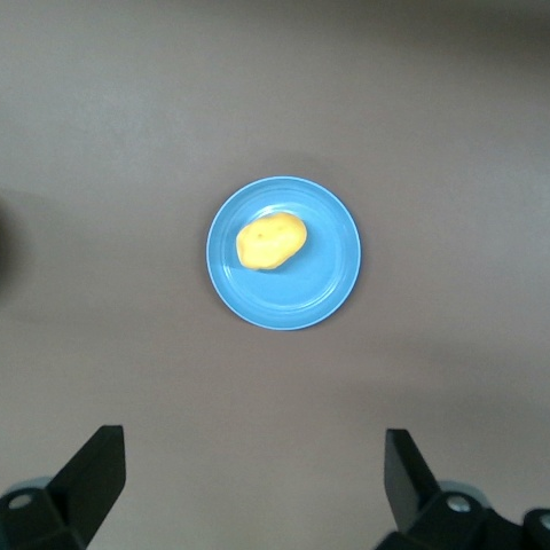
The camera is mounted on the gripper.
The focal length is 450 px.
Which should you avoid if you want the smaller object, the plate near <291, 297> or the yellow potato?
the plate
If claim one is that the yellow potato is narrower than the plate near <291, 297> and claim two is that the yellow potato is wider than the plate near <291, 297>, which is mistaken, claim two or claim one?
claim two
